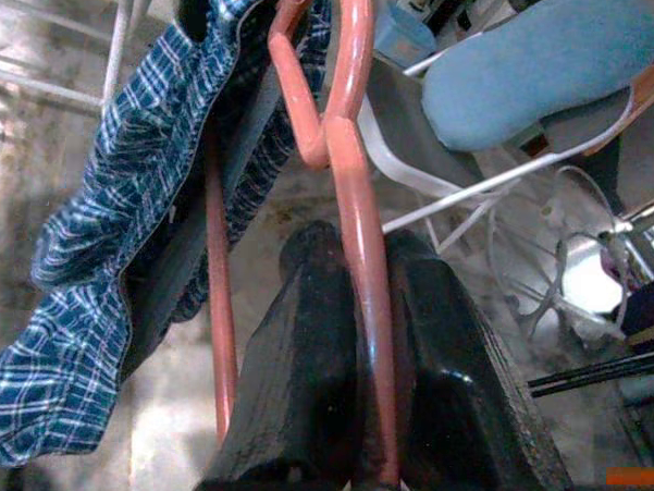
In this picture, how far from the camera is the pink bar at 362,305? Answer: Approximately 6.9 centimetres
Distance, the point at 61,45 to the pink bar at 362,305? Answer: Approximately 121.3 centimetres
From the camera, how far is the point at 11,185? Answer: Approximately 79.0 centimetres
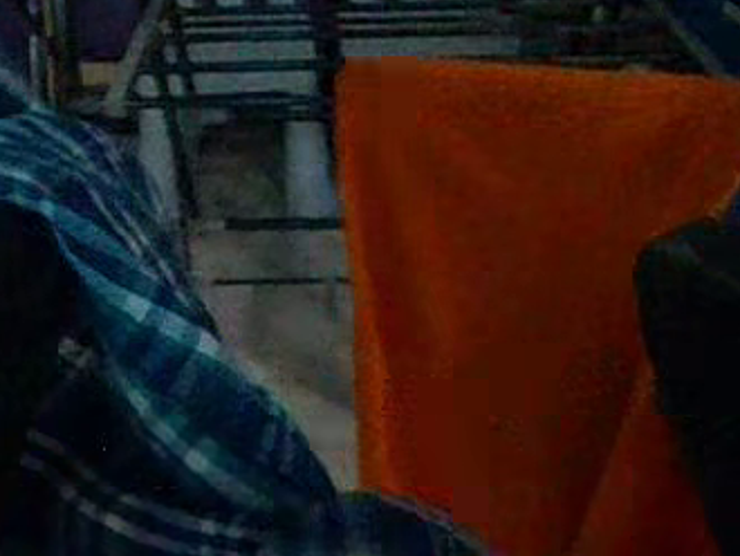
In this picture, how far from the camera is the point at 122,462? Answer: Approximately 10.1 centimetres
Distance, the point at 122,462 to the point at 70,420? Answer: Approximately 0.8 centimetres
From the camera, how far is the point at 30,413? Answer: Approximately 8.7 centimetres
